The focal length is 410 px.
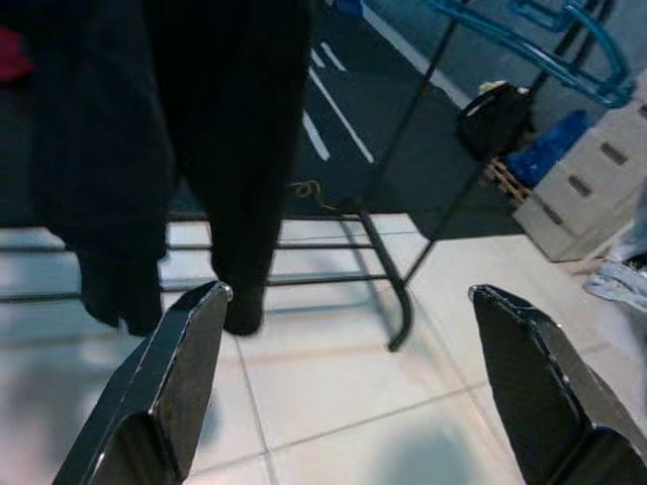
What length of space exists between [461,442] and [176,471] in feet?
3.28

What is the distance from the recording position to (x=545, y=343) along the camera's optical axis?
0.08 metres

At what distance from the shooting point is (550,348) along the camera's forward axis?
80 millimetres

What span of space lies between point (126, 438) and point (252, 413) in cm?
85.9

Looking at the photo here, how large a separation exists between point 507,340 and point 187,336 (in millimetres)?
69

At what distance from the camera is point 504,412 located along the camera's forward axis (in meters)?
0.09

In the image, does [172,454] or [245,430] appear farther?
[245,430]

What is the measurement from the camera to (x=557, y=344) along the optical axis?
0.265ft

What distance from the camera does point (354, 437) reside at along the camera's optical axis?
871mm

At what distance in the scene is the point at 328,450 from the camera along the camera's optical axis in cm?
84.3

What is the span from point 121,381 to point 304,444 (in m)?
0.86

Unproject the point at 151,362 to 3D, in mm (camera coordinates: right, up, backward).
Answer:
(-31, -22, -74)

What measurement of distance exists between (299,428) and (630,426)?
876 millimetres

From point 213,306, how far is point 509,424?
0.236 ft

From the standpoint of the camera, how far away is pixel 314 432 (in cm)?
85.9

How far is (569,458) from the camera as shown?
0.07 meters

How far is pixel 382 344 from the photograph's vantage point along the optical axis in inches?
40.79

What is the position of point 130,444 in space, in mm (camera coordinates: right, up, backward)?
(-31, -32, -65)

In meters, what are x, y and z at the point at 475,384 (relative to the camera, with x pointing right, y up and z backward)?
(0.375, -0.359, -1.032)

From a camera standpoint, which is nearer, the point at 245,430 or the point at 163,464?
the point at 163,464
